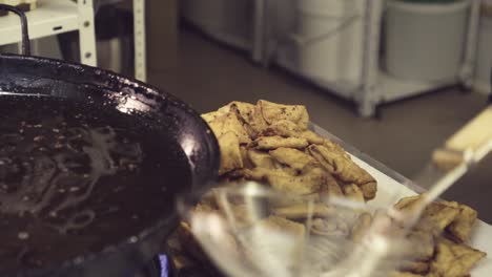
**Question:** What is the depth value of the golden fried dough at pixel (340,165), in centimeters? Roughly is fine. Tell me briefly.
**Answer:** Looking through the camera, the golden fried dough at pixel (340,165) is about 156 cm away.

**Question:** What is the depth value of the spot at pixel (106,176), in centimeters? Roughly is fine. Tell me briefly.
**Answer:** Looking through the camera, the spot at pixel (106,176) is about 139 cm away.

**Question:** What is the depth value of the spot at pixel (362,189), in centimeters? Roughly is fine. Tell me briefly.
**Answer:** Looking through the camera, the spot at pixel (362,189) is about 156 cm away.

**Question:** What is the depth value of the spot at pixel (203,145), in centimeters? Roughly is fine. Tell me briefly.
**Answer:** Looking through the camera, the spot at pixel (203,145) is about 138 cm away.

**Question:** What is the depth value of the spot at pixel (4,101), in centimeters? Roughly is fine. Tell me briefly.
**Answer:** Looking through the camera, the spot at pixel (4,101) is about 154 cm away.

